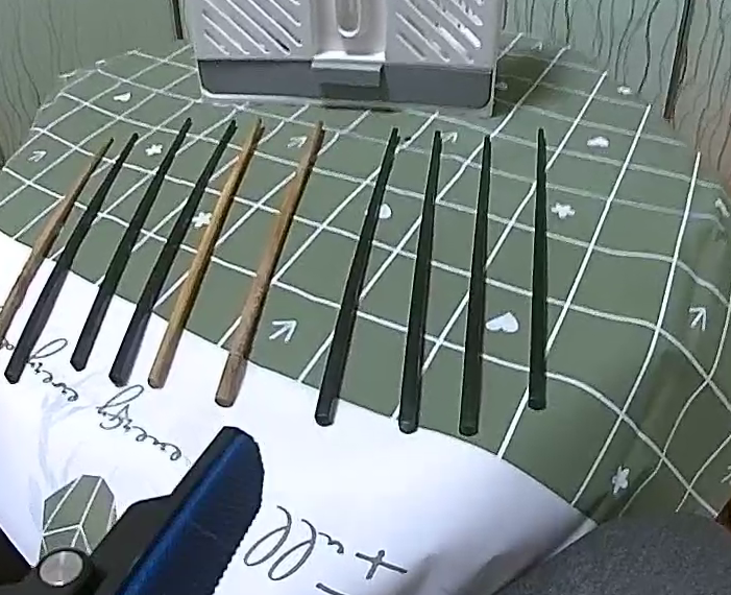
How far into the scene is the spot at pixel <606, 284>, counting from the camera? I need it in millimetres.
321
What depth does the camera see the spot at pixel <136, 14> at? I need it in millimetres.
1042
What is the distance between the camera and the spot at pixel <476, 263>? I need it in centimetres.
33.9
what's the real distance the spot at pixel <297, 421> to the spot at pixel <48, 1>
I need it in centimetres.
91.8
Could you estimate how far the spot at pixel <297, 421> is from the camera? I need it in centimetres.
27.6
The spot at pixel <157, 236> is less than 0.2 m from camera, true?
no
